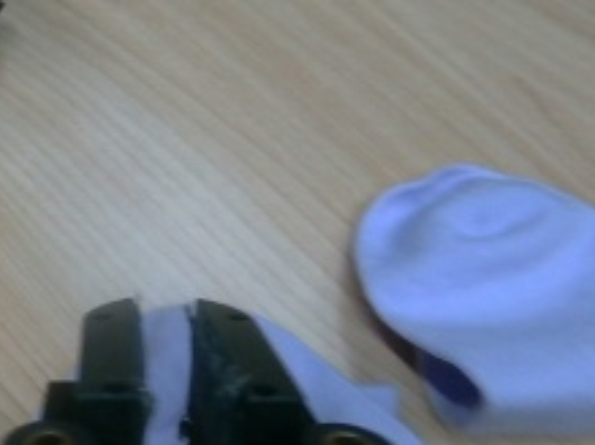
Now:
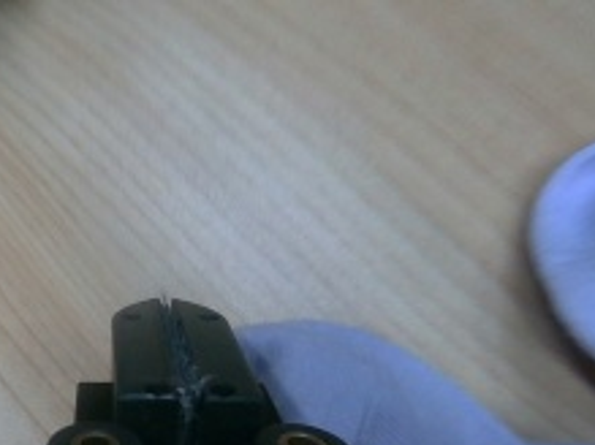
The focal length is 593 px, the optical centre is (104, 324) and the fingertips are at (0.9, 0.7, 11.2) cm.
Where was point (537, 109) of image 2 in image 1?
[363, 162]
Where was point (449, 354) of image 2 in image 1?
[301, 330]
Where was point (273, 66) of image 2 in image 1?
[179, 124]
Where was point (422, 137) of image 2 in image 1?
[284, 178]
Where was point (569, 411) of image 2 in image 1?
[379, 368]
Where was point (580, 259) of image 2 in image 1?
[382, 263]
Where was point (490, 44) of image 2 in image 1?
[333, 116]
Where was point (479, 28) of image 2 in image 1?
[326, 104]
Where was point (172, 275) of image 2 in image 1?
[102, 273]
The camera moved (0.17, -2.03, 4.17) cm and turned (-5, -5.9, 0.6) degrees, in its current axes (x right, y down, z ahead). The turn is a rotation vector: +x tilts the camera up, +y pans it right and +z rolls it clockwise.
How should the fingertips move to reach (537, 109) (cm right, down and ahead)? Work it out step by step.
In image 1: (363, 162)
Lens distortion: small
Without the rotation = (363, 162) rotated by (5, 5.9, -0.6) degrees = (446, 91)
Shift in x = 446 - 537 = -91 px
Pixels from centre = 446 - 104 = 342 px
Depth = (focal length * move right - pixels from centre * move ahead) / shift = (593 * 0.17 - 342 * 4.17) / (-91) = (100.81 - 1426.14) / (-91) = -1325.33 / (-91) = 14.6 cm
Right of the camera ~ 10.8 cm
Down from the camera ~ -5.4 cm
Offset = (right, down, depth) - fingertips = (10.8, -5.4, 14.6) - (0.9, 0.7, 11.2) = (9.9, -6.1, 3.4) cm
Between the fingers? no
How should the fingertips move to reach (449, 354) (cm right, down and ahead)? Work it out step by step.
In image 1: (301, 330)
Lens distortion: small
Without the rotation = (301, 330) rotated by (5, 5.9, -0.6) degrees = (372, 275)
Shift in y = 275 - 354 = -79 px
Pixels from centre = 275 - 324 = -49 px
Depth = (focal length * move down - pixels from centre * move ahead) / shift = (593 * (-2.03) - (-49) * 4.17) / (-79) = (-1203.79 - (-204.33)) / (-79) = -999.46 / (-79) = 12.7 cm
Right of the camera = (x - centre x) * depth / focal length = (449 - 104) * 12.7 / 593 = 7.4 cm
Down from the camera = (y - centre y) * depth / focal length = (354 - 324) * 12.7 / 593 = 0.6 cm
Offset = (right, down, depth) - fingertips = (7.4, 0.6, 12.7) - (0.9, 0.7, 11.2) = (6.5, -0.1, 1.5) cm
Between the fingers? no
